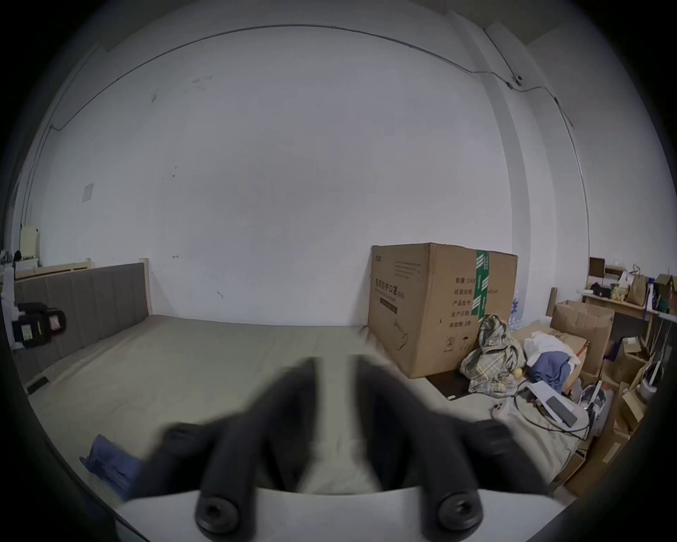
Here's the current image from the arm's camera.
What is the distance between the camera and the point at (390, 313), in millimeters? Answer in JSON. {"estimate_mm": 911}
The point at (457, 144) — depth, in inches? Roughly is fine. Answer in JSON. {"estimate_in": 48}
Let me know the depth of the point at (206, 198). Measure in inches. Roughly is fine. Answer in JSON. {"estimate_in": 40}
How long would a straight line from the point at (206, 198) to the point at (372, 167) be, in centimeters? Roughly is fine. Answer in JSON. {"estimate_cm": 107}
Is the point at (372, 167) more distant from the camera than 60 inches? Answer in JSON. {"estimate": false}
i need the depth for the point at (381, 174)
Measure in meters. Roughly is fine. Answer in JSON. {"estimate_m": 1.17}
